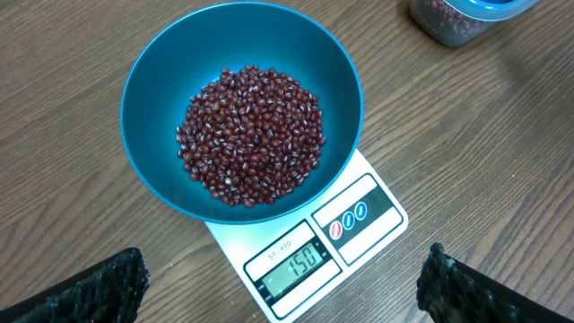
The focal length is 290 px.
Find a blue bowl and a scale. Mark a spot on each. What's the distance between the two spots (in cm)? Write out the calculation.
Blue bowl: pixel (234, 35), depth ~ 24.5 cm
Scale: pixel (293, 254), depth ~ 25.4 cm
Gap across the image ~ 19.4 cm
Depth gap = 25.4 - 24.5 = 0.9 cm
Straight-line distance = sqrt(gap across the image**2 + depth gap**2) = sqrt(19.4**2 + 0.9**2) = 19.4 cm
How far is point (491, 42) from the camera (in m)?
0.339
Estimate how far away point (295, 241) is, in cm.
25.5
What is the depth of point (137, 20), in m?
0.345
